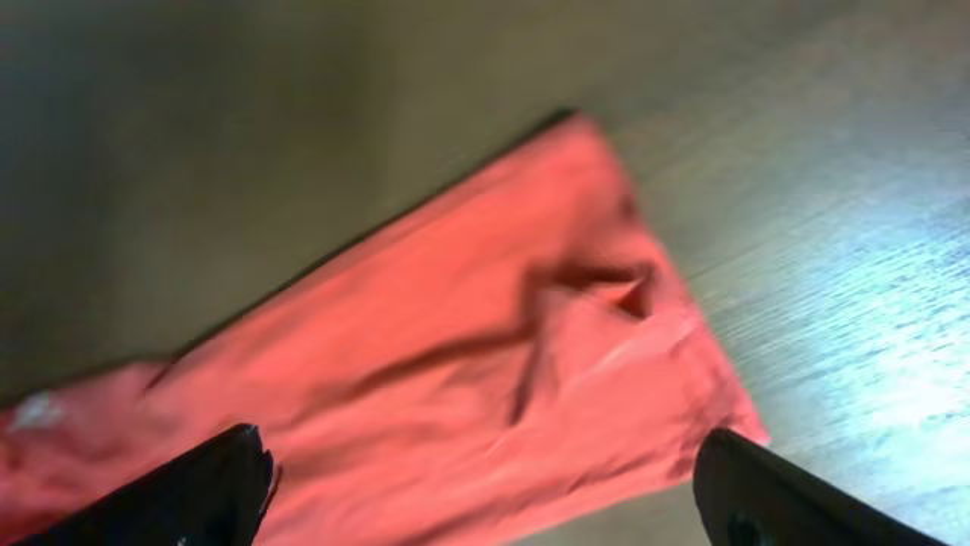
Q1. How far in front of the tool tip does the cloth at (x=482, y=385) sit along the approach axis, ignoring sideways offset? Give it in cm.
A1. 17.0

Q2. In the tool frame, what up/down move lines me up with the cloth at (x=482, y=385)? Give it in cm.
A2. down by 11.5

